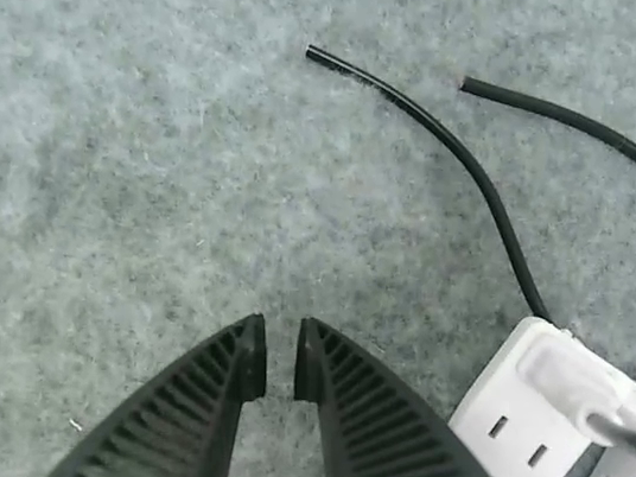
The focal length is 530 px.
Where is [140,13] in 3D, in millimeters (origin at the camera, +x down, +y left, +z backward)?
(-74, 58, -177)

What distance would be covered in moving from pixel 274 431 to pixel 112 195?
8.6 centimetres

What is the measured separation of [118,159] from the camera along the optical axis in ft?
0.543

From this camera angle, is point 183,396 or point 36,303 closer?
point 183,396

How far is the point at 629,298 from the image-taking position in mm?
187

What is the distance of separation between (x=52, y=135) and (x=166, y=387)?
0.331ft

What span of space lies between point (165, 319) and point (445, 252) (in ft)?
0.302

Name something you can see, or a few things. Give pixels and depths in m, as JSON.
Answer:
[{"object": "white outlet socket", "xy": [509, 419], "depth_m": 0.155}]

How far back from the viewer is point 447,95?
0.626ft

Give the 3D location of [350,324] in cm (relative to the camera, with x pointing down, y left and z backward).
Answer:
(2.7, -1.0, -16.7)

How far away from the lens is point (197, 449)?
8.6cm

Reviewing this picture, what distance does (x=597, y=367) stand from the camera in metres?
0.146

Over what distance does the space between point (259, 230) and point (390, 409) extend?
8.4 centimetres

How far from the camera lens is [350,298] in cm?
16.9

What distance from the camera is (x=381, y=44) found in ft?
0.624

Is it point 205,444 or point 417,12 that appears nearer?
point 205,444

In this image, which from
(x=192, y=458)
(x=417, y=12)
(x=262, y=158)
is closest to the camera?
(x=192, y=458)

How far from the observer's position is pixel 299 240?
0.558 feet
